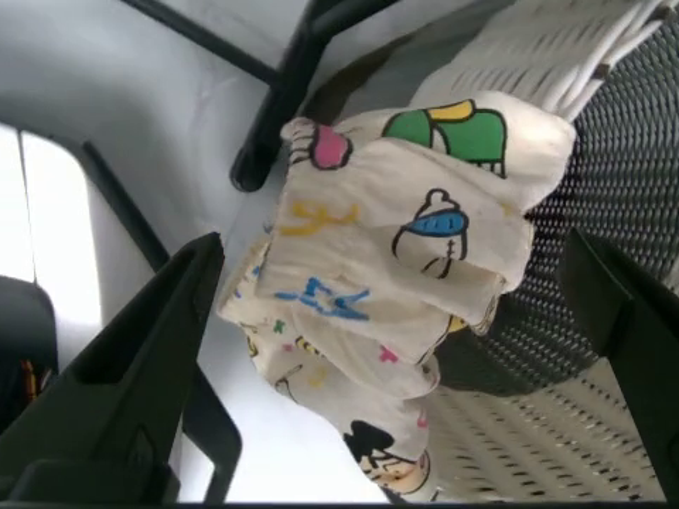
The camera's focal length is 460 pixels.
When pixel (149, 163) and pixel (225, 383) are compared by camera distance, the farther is pixel (225, 383).
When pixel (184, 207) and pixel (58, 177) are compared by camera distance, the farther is pixel (184, 207).
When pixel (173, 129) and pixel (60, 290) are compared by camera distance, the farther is pixel (173, 129).
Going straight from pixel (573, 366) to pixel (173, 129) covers 48.7 centimetres.
